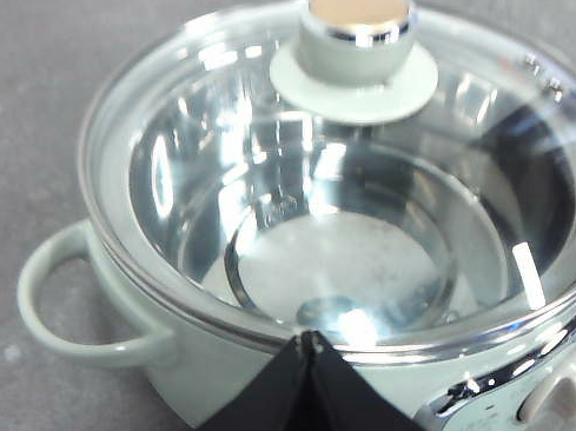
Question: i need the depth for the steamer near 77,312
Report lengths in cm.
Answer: The steamer near 77,312 sits about 34.8 cm away.

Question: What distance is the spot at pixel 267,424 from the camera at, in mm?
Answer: Maybe 85 mm.

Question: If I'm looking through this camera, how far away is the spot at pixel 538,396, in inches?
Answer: Roughly 8.2 in.

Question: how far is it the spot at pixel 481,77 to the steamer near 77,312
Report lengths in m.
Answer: The distance is about 0.285 m.

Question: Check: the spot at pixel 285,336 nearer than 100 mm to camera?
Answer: No.

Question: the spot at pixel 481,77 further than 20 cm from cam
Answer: Yes.

